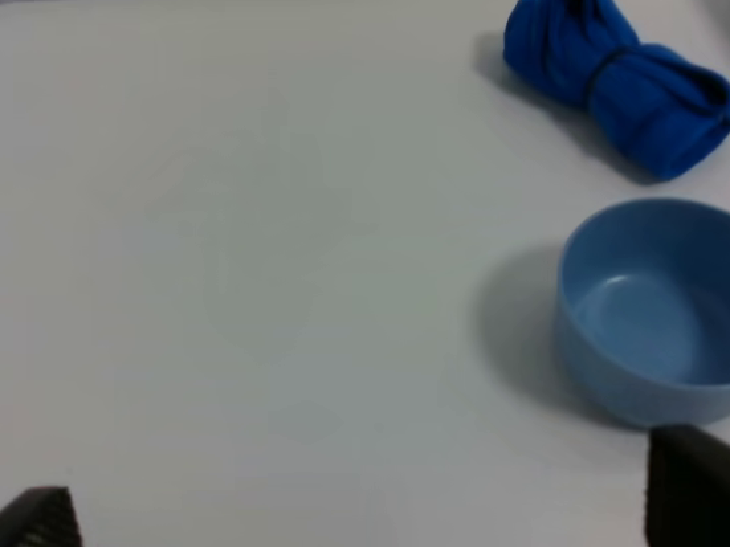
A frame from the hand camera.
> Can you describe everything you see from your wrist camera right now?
I'm looking down at a pale, mostly empty surface. On the right there is a round blue container that is open at the top, and above it is a bundle of darker blue fabric tied around the middle. Dark gripper tips show at the two bottom corners.
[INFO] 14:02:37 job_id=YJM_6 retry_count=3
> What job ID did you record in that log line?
The job ID is YJM_6.
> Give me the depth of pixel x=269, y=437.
38.8 cm
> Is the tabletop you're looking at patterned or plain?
The tabletop is plain and pale, with no pattern on it.
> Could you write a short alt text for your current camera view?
A blue bowl-like container and a tied blue cloth bundle sit on the right of a pale table, with dark gripper tips at the bottom corners.
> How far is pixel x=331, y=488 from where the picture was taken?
37.1 cm
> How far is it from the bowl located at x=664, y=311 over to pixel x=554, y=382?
7.4 cm
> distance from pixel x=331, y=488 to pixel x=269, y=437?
4.0 cm
